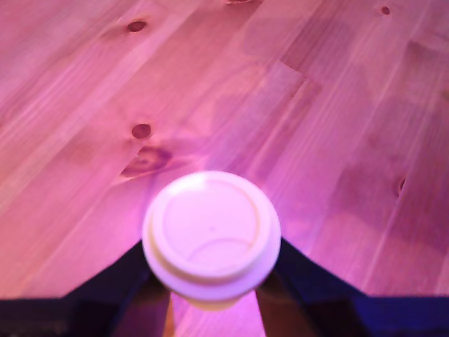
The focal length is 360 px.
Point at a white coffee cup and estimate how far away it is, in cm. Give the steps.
Location: (211, 237)
Opposite edges: (163, 283), (258, 188)
Span in pixels = √((258 - 163)² + (283 - 188)²) = 134 px
Real span ≈ 3.2 cm
Distance = focal length × real span / span in pixels = 360 × 3.2 / 134 = 8.6 cm
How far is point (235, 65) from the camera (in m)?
0.326
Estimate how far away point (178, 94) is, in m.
0.305
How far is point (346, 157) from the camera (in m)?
0.298
